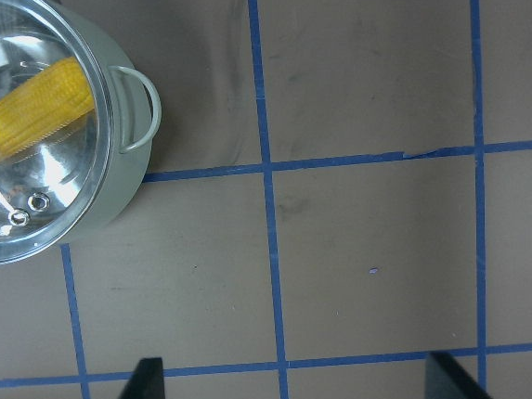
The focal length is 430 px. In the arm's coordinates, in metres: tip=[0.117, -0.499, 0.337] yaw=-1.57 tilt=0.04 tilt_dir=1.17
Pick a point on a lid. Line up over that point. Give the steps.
Lid: pixel (35, 148)
Spot straight below the gripper: (281, 232)
Gap right in the picture: about -0.242 m
Gap up in the picture: about 0.098 m
Picture right, in the arm's axes = (cos(yaw), sin(yaw)) = (cos(-1.57), sin(-1.57)) = (0.001, -1.000)
Picture up, in the arm's axes = (-sin(yaw), cos(yaw)) = (1.000, 0.001)
Move = gap right * picture right + gap up * picture up = -0.242 * (0.001, -1.000) + 0.098 * (1.000, 0.001) = (0.098, 0.242) m
Goal = tip + move = (0.117, -0.499) + (0.098, 0.242) = (0.215, -0.257) m
Length of the move = sqrt(0.098^2 + 0.242^2) = 0.261 m
Lined up already (within 0.02 m)? 0.261 >= 0.02, so no
